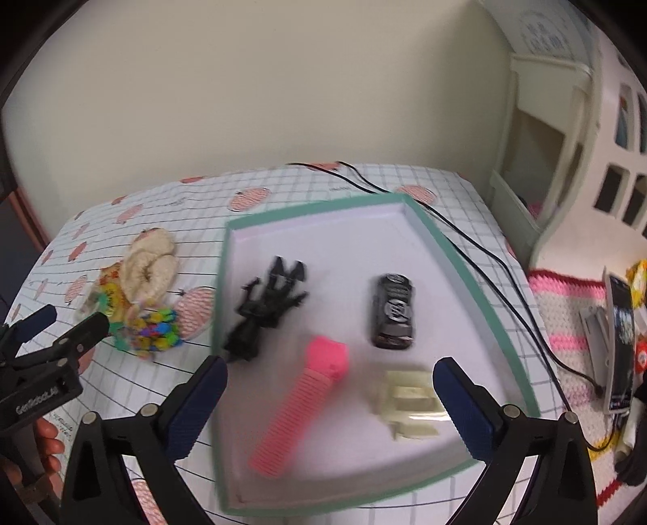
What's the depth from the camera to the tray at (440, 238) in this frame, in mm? 240 millimeters
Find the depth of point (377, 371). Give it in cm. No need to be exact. 18 centimeters
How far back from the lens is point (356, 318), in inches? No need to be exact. 8 inches
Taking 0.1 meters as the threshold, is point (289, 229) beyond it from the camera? yep
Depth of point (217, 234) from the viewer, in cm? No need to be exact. 31 centimeters
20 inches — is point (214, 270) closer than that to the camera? yep
